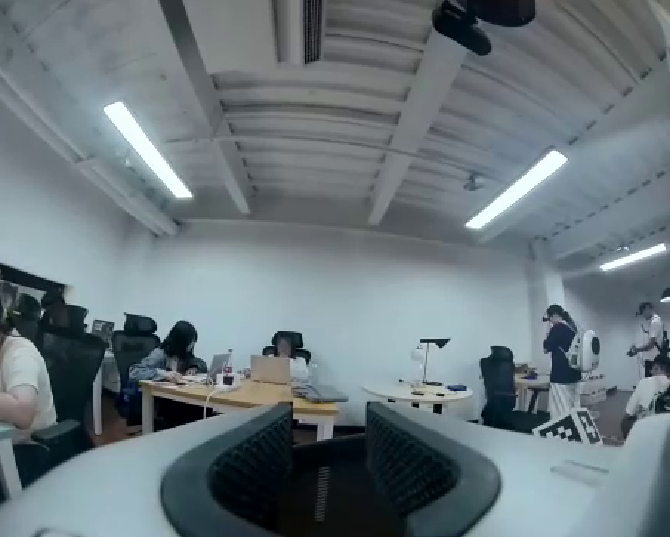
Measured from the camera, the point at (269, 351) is 2.08 m away.
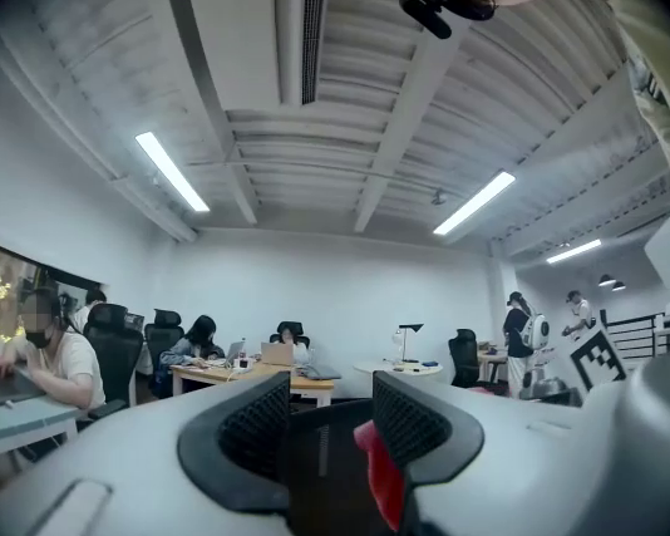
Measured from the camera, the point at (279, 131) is 1.64 m away.
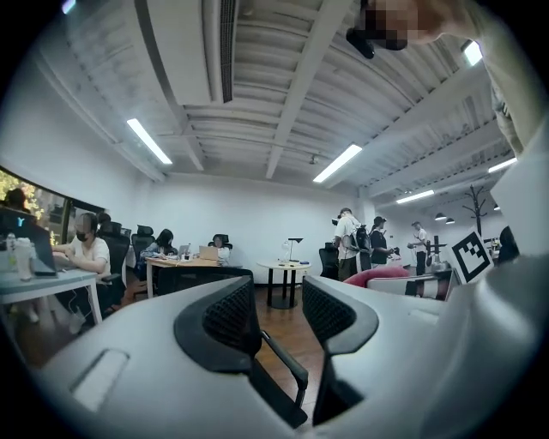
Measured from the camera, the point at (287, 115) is 1.40 m away.
